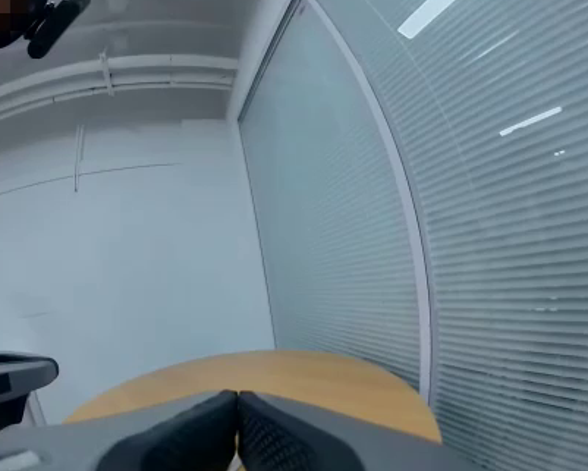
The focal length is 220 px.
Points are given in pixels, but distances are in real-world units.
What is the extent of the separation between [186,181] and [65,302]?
1351 millimetres

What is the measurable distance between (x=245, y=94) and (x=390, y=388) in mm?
1854

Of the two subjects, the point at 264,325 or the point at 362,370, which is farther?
the point at 264,325

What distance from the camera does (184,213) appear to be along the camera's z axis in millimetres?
1578

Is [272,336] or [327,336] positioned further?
[272,336]

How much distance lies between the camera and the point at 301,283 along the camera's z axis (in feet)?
3.789

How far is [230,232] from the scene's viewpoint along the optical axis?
66.43 inches

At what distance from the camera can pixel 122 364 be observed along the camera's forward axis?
1.074m

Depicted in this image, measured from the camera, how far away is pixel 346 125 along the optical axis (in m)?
0.831

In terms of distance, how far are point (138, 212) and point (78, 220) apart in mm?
498

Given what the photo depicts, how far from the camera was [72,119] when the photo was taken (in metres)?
1.373

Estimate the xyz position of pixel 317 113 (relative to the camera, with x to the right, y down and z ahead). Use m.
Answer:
(0.116, -0.531, 0.962)

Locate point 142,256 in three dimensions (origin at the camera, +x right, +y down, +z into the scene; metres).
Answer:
(-1.079, 0.114, 1.357)

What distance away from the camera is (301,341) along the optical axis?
1.165m

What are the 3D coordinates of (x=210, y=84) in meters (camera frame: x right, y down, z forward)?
(-0.632, -1.318, 1.683)

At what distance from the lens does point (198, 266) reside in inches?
59.41

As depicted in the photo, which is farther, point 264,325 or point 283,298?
point 264,325

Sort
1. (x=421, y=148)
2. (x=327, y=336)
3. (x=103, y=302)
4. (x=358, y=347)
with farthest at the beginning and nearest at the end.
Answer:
(x=103, y=302), (x=327, y=336), (x=358, y=347), (x=421, y=148)

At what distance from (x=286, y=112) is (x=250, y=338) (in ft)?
4.906

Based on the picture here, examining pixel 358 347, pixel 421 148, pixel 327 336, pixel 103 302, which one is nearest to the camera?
pixel 421 148

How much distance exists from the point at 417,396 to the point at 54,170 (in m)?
2.581

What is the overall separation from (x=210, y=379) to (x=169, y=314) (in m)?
0.914

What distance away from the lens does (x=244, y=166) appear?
5.647ft
